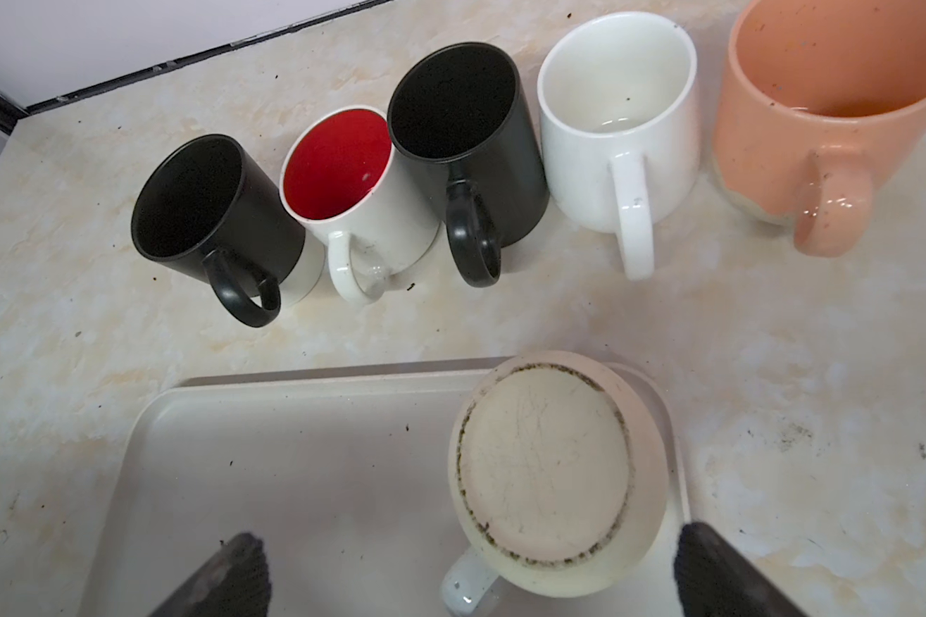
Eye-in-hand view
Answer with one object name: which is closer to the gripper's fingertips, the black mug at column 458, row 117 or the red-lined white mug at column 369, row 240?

red-lined white mug

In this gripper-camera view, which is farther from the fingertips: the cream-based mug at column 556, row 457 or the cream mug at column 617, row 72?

cream mug

